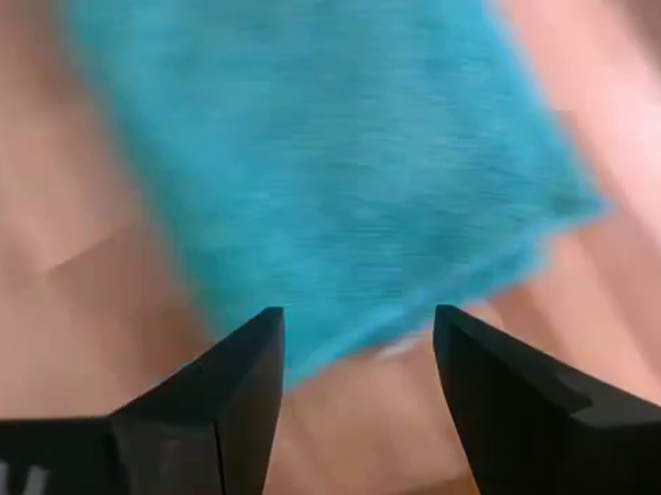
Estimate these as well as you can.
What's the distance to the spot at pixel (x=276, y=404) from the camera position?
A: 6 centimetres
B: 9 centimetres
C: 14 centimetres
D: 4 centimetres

B

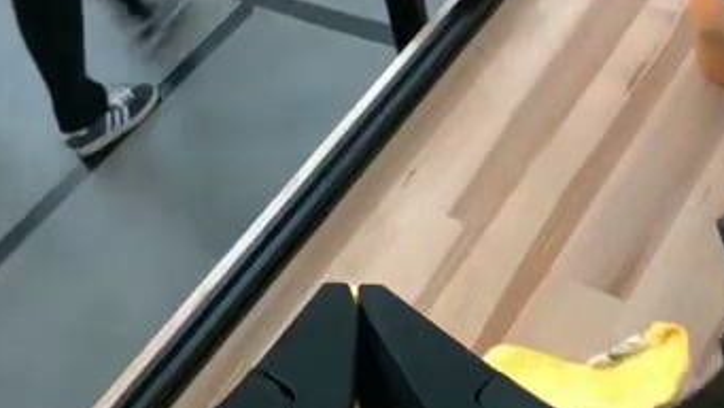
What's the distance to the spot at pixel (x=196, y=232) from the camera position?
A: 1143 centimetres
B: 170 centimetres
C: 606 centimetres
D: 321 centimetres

B

